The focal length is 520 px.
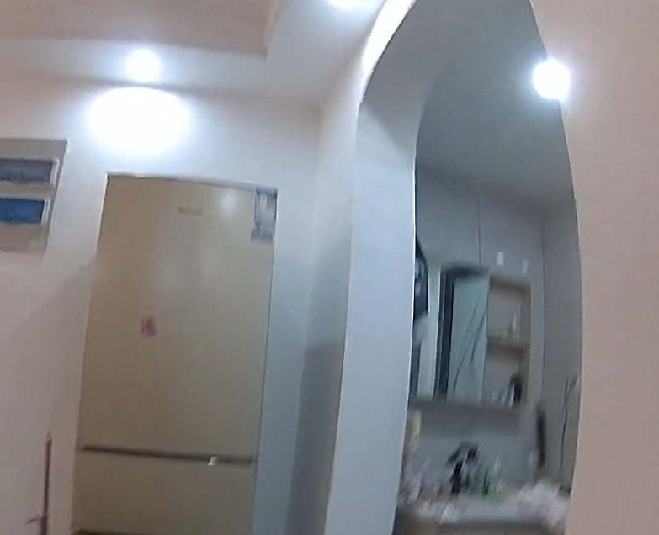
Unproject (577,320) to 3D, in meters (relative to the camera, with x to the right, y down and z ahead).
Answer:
(1.180, 0.180, 2.242)

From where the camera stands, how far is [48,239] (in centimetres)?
179.7

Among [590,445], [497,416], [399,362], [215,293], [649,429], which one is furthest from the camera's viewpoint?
[497,416]

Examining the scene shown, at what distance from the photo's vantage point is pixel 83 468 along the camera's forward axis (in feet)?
3.951

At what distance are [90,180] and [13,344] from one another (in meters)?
0.726

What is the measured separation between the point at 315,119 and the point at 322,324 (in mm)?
1003

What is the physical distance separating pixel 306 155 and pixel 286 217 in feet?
1.057

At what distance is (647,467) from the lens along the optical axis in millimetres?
525

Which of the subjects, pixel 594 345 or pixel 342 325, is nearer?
pixel 594 345

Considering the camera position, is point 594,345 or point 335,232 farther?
point 335,232

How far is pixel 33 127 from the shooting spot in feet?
6.239

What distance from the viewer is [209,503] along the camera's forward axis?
1.286m

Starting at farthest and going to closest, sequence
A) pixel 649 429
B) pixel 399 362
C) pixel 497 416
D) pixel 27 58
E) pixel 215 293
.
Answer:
1. pixel 497 416
2. pixel 27 58
3. pixel 399 362
4. pixel 215 293
5. pixel 649 429

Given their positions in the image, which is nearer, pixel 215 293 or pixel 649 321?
pixel 649 321

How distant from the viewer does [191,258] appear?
1.453m

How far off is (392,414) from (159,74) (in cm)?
165.9

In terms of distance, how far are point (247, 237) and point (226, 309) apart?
0.226 meters

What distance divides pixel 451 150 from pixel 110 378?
1798mm

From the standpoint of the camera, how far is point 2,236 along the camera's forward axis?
5.706 ft

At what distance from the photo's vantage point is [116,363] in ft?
4.300

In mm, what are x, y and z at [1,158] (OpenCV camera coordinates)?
(-1310, -529, 1818)

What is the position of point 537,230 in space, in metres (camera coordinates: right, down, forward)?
(1.110, -0.244, 2.612)

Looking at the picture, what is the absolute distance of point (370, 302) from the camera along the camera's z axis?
5.511ft
